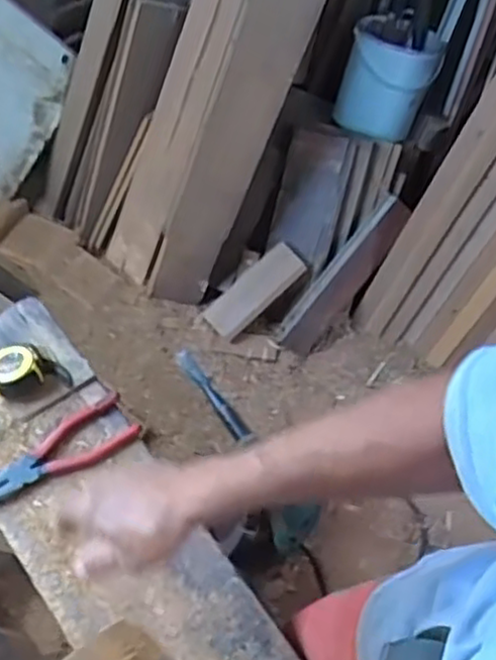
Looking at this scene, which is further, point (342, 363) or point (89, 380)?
point (342, 363)

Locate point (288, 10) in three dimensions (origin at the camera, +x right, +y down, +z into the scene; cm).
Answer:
(6.3, -51.8, 125.2)

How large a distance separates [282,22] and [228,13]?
9.5 centimetres

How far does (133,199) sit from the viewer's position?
1430 mm

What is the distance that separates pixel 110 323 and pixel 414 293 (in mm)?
619

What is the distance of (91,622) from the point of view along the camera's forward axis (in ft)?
2.40

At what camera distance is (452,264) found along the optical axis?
1.44 m

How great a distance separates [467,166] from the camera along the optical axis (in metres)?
1.36

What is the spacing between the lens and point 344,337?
5.060ft

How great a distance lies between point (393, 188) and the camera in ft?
4.83

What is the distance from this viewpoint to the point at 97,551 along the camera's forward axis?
1.815 feet

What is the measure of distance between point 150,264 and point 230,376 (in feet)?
0.92

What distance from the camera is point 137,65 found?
1313 millimetres

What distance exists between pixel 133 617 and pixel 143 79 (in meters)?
0.95

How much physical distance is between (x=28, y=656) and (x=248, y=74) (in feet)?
3.41

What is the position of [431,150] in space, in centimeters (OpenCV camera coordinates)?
(35.2, -34.0, 146.4)

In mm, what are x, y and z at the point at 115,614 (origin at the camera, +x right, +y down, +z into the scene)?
(-140, 300, 733)

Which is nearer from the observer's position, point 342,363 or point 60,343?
point 60,343

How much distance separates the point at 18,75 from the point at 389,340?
35.20 inches

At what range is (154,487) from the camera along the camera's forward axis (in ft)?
1.78
